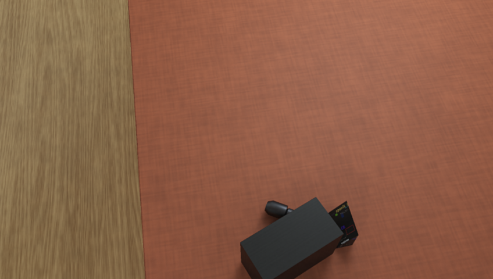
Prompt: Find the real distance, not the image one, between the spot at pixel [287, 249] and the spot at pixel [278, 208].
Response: 10.5 centimetres

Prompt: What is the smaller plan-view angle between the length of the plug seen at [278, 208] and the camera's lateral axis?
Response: 22 deg

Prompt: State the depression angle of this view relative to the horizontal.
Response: 60 deg

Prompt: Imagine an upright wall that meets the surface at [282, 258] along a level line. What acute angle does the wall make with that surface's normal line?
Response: 0 deg

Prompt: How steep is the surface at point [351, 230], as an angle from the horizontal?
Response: 59 deg

